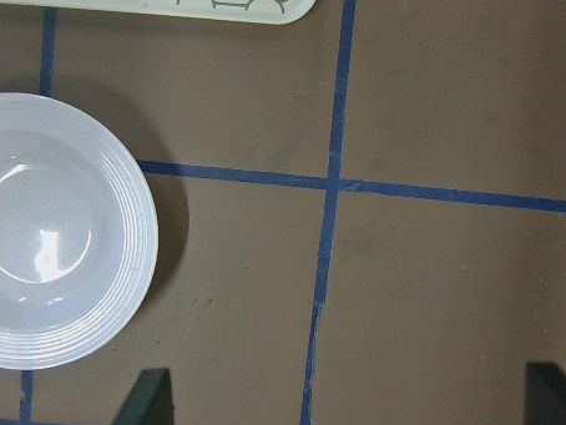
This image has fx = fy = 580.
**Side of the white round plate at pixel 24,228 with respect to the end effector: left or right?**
From the hand's current position, the white round plate at pixel 24,228 is to the left.

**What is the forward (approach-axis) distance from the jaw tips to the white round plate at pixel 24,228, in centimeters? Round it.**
Ignoring sideways offset, the white round plate at pixel 24,228 is ahead of the fingertips along the gripper's axis by 33 centimeters.

